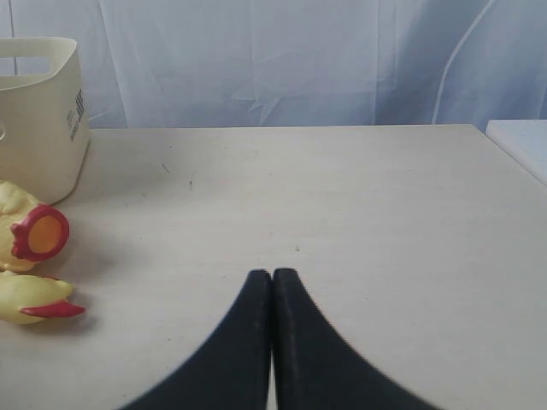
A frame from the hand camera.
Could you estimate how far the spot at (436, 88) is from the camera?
The spot at (436, 88) sits about 78.2 cm away.
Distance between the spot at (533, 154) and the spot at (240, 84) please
Roughly 47.3 cm.
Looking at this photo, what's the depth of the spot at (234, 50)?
73.6 cm.
